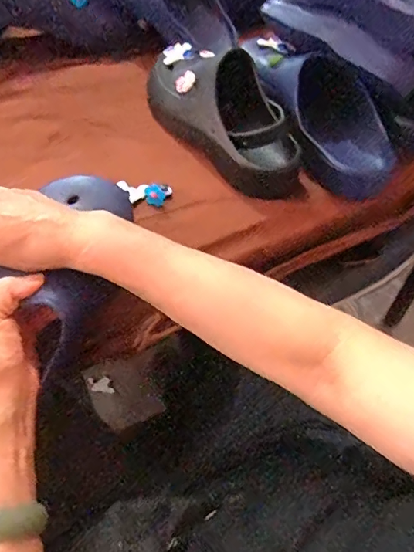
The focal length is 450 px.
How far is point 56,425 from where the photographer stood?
36.8 centimetres

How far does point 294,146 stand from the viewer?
52.1cm

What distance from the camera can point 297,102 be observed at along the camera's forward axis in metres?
0.54

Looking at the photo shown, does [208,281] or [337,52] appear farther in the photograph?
[337,52]

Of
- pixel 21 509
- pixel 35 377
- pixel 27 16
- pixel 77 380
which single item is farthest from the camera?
pixel 27 16

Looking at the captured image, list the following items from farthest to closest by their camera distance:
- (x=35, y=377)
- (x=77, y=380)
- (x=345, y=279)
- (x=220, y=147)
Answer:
(x=345, y=279)
(x=220, y=147)
(x=77, y=380)
(x=35, y=377)

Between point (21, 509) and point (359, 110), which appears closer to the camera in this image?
point (21, 509)

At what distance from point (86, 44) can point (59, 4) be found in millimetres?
60

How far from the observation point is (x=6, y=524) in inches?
11.58

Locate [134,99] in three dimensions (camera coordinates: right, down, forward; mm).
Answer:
(-101, -244, 623)

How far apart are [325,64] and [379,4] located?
0.276ft

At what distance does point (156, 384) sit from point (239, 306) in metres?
0.14

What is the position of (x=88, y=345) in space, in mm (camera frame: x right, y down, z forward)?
(-106, 62, 409)

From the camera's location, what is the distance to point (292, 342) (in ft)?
1.03

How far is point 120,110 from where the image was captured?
602 millimetres

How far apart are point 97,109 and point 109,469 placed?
449 mm

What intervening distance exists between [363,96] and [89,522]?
53.4 centimetres

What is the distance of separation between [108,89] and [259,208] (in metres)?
0.30

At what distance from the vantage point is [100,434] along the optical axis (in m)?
0.38

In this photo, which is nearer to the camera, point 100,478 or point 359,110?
point 100,478

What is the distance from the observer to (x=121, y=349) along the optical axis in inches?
16.51

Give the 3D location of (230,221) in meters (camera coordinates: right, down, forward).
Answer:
(0.026, -0.060, 0.497)

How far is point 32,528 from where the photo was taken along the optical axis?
12.03 inches
